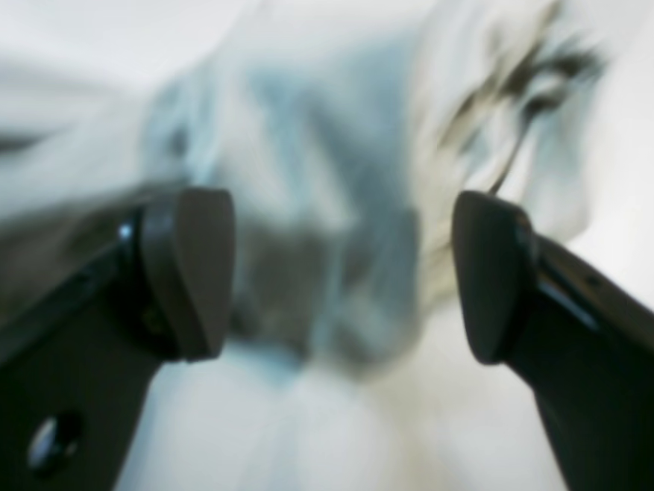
1. Give me the range from the camera to the spot at (x=35, y=82).
8.2 in
2. I'd like the distance from the camera to the spot at (x=637, y=200).
9.3 in
3. Distance of the spot at (x=408, y=347) from the lens?
8.0 in
4. Tell me how far into the scene the spot at (x=617, y=136) sits, measured from the camera.
9.5 in
5. Measure the straight-line distance from the spot at (x=569, y=271) to the spot at (x=408, y=347).
5.6 in
6. Which is further into the scene, the spot at (x=75, y=76) or the spot at (x=639, y=431)?
the spot at (x=75, y=76)
